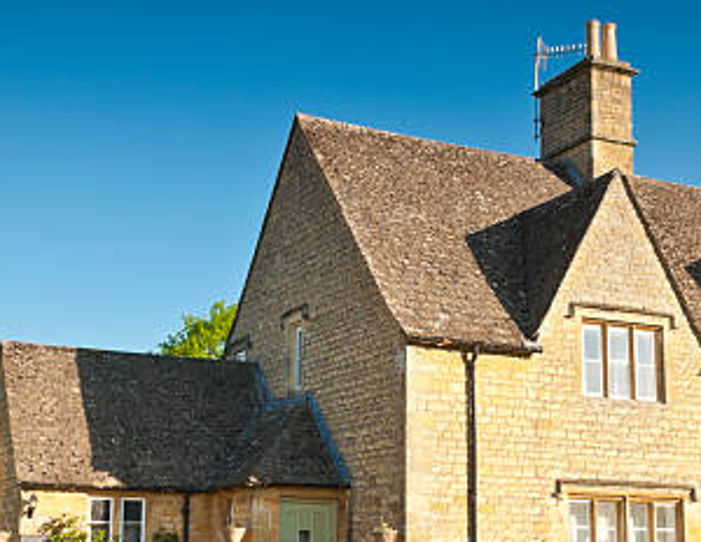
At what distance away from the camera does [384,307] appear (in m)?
19.8

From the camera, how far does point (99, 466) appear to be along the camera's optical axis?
22.0 m

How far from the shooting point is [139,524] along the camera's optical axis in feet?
72.6

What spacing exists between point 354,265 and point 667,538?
798 centimetres

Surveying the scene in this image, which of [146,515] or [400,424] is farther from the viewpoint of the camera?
[146,515]

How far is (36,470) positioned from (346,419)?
5991 mm

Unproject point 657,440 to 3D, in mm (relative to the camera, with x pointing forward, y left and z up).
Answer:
(20605, -5881, -3235)

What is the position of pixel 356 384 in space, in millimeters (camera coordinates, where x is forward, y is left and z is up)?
(20625, -114, -2126)

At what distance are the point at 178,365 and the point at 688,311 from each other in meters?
11.4

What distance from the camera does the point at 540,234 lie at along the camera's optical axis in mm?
22601

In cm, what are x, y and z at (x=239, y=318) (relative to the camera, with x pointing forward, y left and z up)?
(2763, 273, -120)

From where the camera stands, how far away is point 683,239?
25.1 m

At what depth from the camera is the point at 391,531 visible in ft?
60.4

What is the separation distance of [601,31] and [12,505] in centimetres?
1722

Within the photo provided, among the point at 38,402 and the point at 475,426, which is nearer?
the point at 475,426

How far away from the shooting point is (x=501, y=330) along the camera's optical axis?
2002cm

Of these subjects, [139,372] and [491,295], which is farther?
[139,372]

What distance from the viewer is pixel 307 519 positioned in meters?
20.4

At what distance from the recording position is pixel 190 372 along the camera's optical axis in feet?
83.1

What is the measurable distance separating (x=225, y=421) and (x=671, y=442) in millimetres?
9587

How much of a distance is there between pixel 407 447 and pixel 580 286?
196 inches
